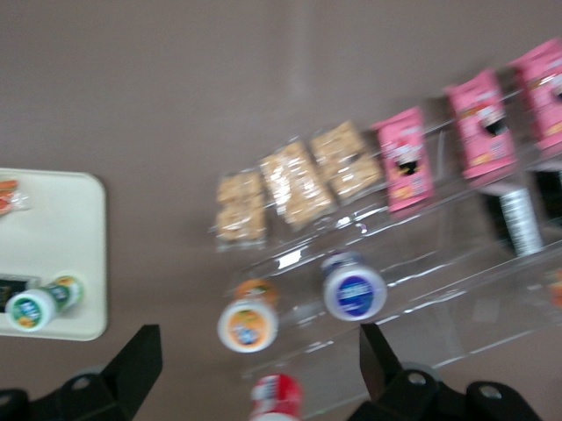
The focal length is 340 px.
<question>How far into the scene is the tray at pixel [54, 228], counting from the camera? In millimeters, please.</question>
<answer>The camera is 520 millimeters from the tray at pixel [54, 228].</answer>
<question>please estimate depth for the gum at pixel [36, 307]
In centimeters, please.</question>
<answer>The gum at pixel [36, 307] sits about 47.4 centimeters away.</answer>
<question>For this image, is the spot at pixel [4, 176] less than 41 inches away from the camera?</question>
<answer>yes</answer>
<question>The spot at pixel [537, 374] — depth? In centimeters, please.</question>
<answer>The camera is 52.7 centimeters from the spot at pixel [537, 374].</answer>
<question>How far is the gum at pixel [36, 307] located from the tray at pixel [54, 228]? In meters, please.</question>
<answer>Just about 0.119 meters.</answer>
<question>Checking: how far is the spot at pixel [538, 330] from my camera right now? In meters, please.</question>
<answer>Around 0.517 meters.</answer>
